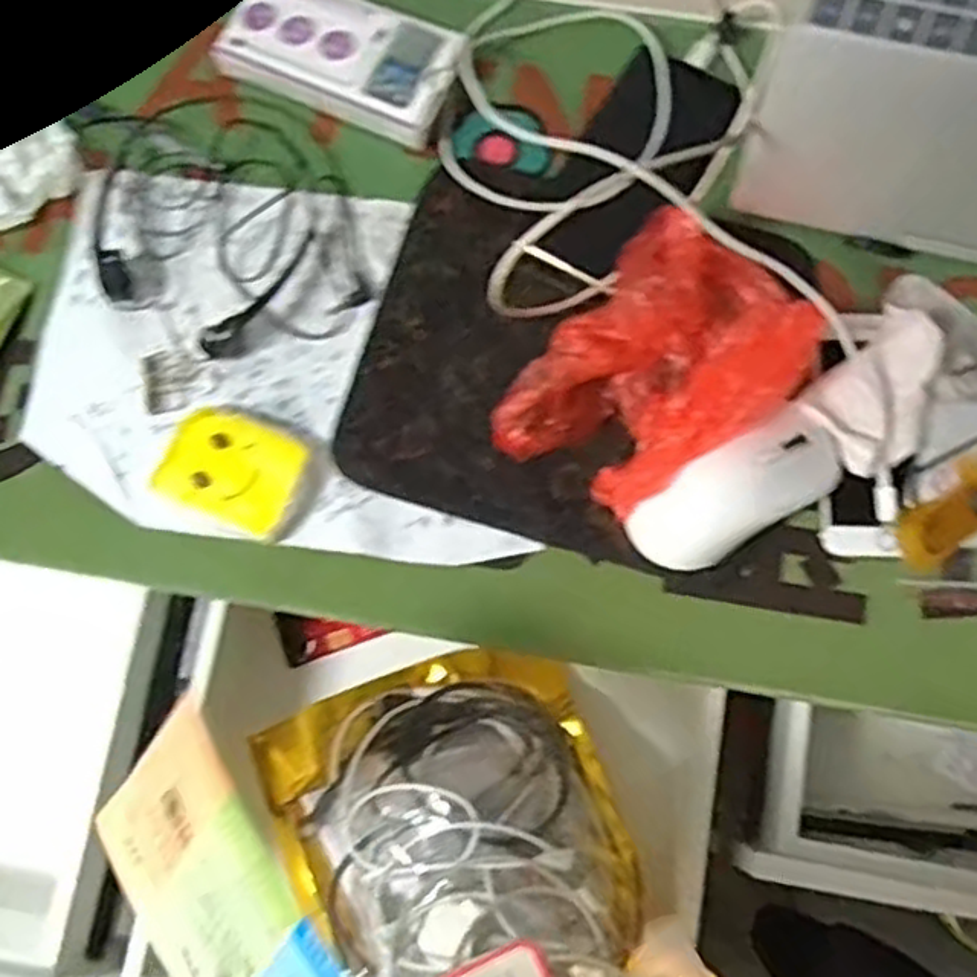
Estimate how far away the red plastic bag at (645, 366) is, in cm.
50.1
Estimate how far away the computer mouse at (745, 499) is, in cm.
49.8
